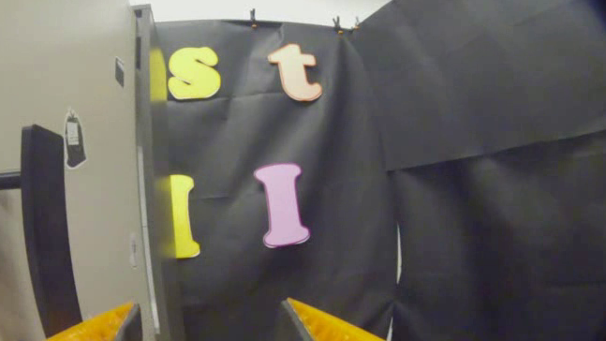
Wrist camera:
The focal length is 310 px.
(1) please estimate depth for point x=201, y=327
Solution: About 84.9 centimeters
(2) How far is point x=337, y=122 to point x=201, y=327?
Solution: About 94.3 centimeters
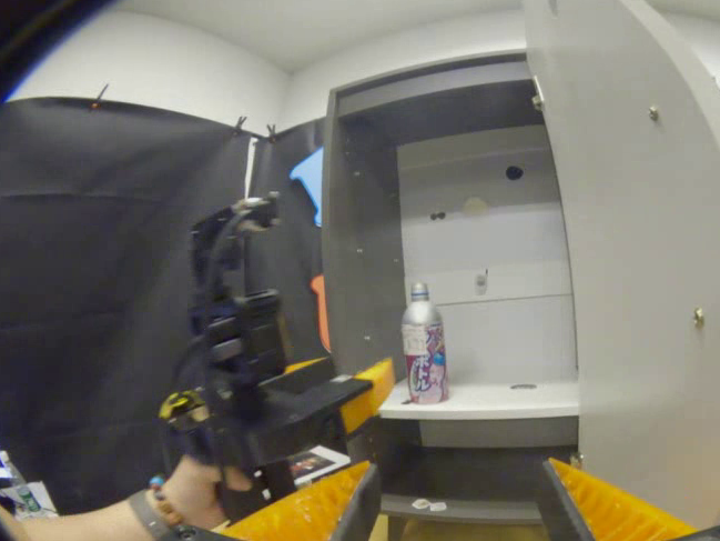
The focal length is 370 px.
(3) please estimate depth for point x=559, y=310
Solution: About 64.0 centimeters
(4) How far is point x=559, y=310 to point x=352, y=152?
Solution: About 54.2 centimeters
